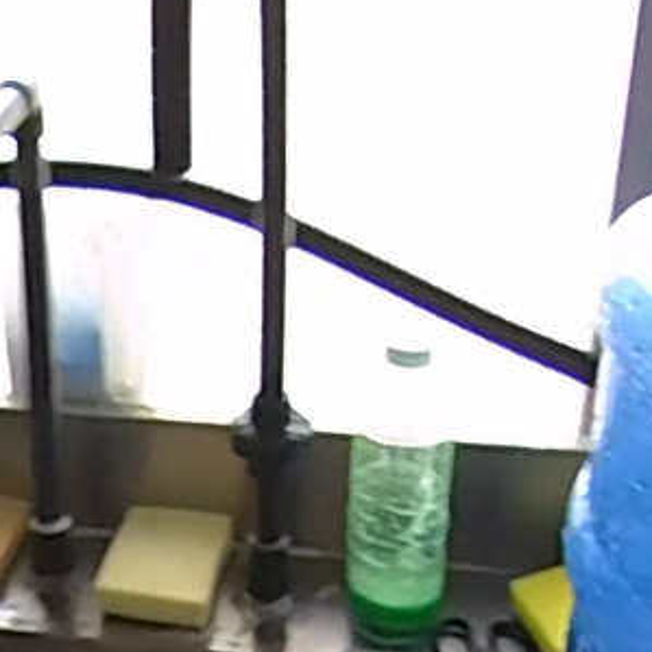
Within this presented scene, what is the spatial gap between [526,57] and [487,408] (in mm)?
340

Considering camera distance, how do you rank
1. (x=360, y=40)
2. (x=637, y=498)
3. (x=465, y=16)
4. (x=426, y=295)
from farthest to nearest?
(x=360, y=40)
(x=465, y=16)
(x=426, y=295)
(x=637, y=498)

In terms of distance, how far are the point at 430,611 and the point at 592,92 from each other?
1.452 feet

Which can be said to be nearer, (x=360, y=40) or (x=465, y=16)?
(x=465, y=16)

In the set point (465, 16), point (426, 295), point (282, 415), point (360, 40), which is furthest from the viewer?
point (360, 40)

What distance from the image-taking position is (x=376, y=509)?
0.78 m

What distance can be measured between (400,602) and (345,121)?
2.032 ft

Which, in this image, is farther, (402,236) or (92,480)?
(402,236)

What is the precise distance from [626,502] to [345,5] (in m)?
0.87

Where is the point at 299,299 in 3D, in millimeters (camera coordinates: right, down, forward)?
(-19, -18, 859)

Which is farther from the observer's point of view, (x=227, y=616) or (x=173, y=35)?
(x=227, y=616)

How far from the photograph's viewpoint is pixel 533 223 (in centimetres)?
118.7

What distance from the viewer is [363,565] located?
78.9cm

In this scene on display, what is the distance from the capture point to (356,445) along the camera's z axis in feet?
2.58

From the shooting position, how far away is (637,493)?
1.535 ft

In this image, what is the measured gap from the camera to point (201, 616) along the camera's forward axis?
0.80 metres

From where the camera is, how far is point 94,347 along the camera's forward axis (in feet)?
2.77

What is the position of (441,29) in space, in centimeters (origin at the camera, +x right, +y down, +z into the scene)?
(10.6, -27.2, 112.4)

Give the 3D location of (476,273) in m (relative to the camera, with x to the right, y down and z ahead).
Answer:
(0.153, -0.054, 1.274)

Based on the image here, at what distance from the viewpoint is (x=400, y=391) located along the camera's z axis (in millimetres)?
890

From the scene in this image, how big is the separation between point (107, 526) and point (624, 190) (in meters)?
0.44

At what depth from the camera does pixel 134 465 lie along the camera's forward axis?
0.91 m
